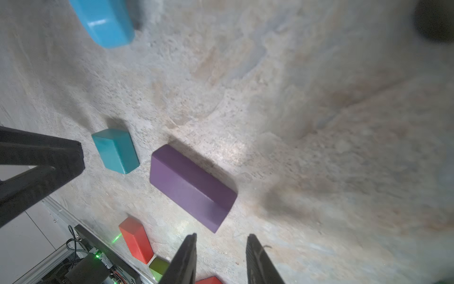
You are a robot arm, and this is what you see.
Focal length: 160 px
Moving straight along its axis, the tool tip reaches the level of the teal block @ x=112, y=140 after 4.7 centimetres.
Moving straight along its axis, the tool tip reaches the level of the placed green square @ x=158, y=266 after 6.4 centimetres.
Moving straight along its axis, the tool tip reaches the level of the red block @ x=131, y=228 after 7.5 centimetres.
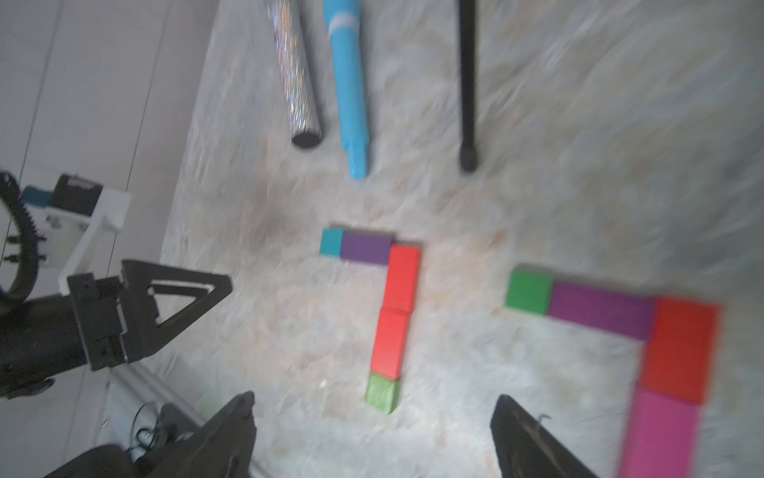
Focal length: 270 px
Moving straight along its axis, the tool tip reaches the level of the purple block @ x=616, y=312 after 9.0 centimetres.
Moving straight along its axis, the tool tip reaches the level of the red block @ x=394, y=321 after 14.5 centimetres.
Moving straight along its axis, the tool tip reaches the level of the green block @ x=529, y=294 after 11.6 centimetres.
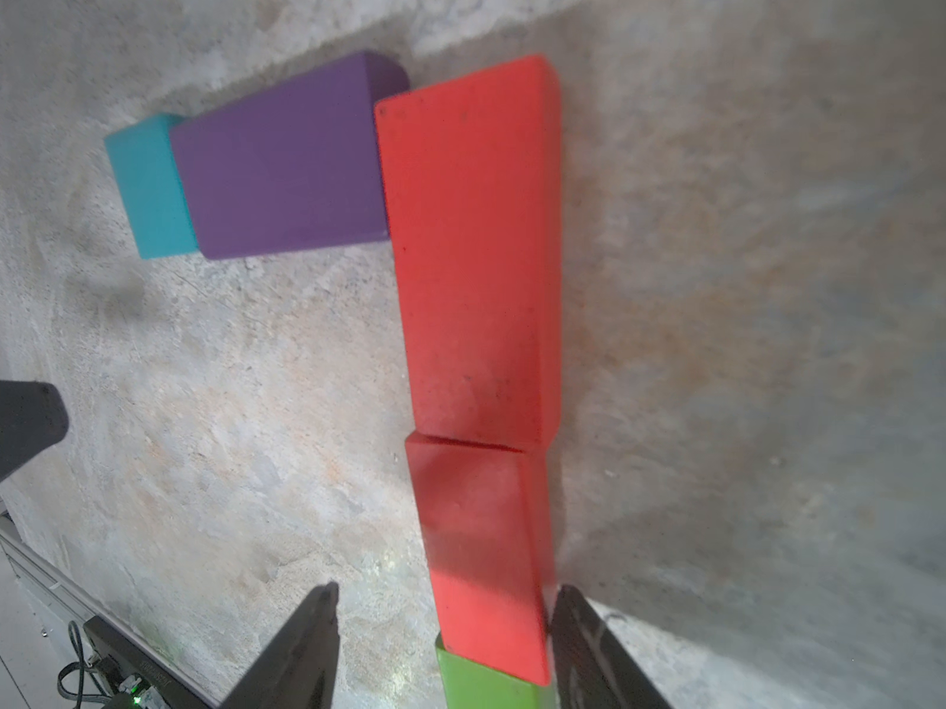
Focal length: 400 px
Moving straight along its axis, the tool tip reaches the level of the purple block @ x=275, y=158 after 3.2 centimetres.
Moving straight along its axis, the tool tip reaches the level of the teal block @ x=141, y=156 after 5.4 centimetres.
